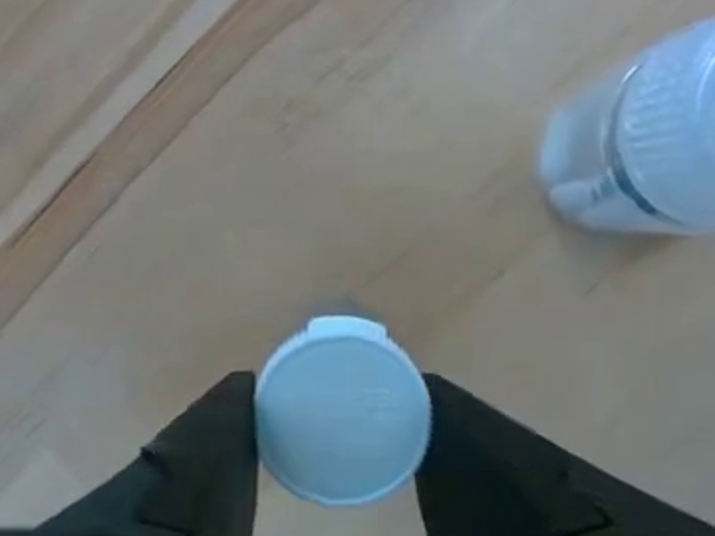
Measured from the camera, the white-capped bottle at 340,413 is 0.09 m away.
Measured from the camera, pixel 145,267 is 0.16 m away.
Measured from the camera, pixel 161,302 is 0.16 m away.
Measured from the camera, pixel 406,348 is 0.16 m away.
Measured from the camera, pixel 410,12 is 0.15 m away.
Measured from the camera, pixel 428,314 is 0.16 m away.
